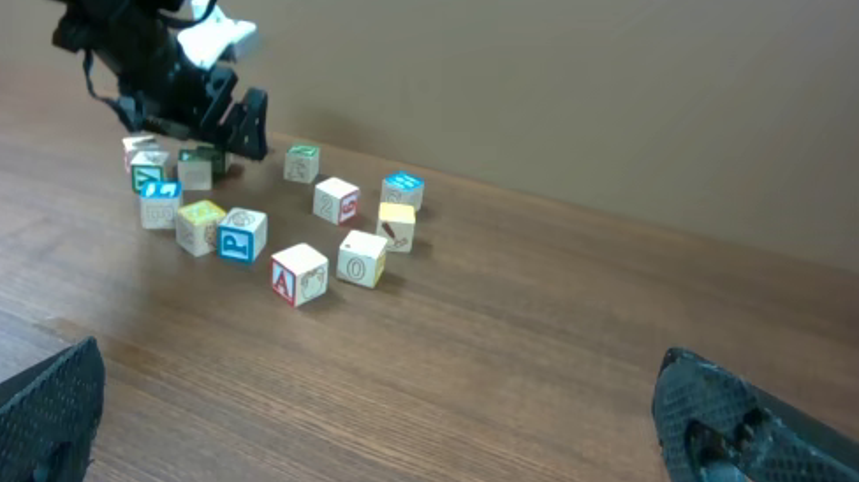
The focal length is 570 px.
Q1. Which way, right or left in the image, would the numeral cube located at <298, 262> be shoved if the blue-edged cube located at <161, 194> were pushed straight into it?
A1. right

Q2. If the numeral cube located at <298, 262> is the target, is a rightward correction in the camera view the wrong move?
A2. yes

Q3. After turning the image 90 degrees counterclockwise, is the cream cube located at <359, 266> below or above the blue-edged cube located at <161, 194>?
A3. above

